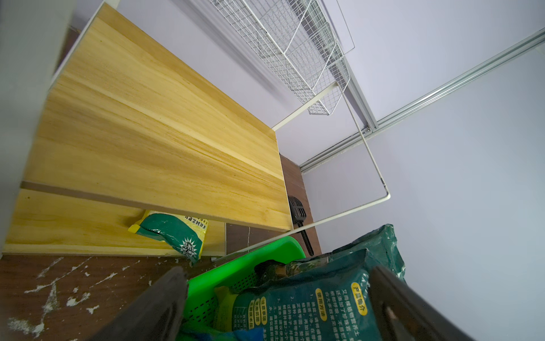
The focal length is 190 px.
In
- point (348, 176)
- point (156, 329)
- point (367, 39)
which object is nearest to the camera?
point (156, 329)

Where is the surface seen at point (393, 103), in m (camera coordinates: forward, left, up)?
(0.759, -0.470, 0.238)

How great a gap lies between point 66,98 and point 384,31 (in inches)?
26.33

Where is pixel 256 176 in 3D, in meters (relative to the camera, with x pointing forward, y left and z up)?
(0.288, 0.027, -0.011)

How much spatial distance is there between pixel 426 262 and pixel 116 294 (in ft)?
2.694

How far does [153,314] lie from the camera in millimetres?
72

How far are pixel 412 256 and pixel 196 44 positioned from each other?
89.6 centimetres

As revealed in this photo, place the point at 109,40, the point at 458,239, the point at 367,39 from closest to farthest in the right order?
the point at 109,40, the point at 367,39, the point at 458,239

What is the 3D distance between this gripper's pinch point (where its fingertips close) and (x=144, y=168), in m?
0.141

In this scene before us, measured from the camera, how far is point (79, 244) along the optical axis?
240mm

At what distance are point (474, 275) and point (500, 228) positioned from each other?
0.493 ft

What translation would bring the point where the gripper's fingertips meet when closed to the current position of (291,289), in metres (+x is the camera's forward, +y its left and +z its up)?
(0.163, -0.022, -0.104)

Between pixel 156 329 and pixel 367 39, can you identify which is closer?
pixel 156 329

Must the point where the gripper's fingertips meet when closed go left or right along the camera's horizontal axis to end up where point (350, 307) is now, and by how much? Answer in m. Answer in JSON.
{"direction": "right", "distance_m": 0.083}

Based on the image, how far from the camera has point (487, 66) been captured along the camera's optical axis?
666mm

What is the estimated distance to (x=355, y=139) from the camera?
33.62 inches

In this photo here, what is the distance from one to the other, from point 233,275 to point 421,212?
0.674 metres

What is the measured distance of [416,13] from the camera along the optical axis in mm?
501

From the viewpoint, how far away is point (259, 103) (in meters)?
0.659

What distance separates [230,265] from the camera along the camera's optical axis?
0.339 metres

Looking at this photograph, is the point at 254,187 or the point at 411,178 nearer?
the point at 254,187

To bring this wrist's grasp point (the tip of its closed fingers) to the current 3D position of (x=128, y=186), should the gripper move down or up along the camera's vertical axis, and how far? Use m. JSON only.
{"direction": "up", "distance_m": 0.037}

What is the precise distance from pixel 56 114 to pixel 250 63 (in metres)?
0.480

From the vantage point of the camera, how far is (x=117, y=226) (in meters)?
0.277

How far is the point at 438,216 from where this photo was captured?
647 mm

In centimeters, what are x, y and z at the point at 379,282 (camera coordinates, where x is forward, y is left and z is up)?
(8.9, -4.8, -5.0)

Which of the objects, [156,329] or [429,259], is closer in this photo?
[156,329]
